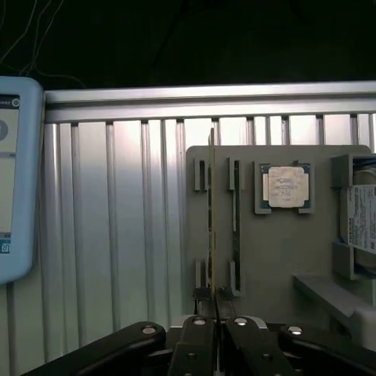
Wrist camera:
Operator: Camera distance of the tray near 293,258?
(A) 49.8 centimeters (B) 22.7 centimeters (C) 33.6 centimeters
Robot: C
Operator: Depth reading at the square silver processor chip near 287,186?
(A) 32.4 centimeters (B) 159.2 centimeters (C) 93.7 centimeters (D) 55.1 centimeters
Robot: A
Operator: Could you estimate how far the spot at 341,236 is from the camera?
(A) 33.5 centimeters (B) 15.4 centimeters
Robot: A
Operator: Length of the straight line joining the tray near 293,258 and the spot at 341,236?
(A) 9.3 centimeters (B) 5.8 centimeters
Robot: B
Operator: How far apart are the spot at 189,283 and the square silver processor chip near 287,186 in real space, point to point?
(A) 69.0 centimeters (B) 32.1 centimeters (C) 14.9 centimeters
Robot: C
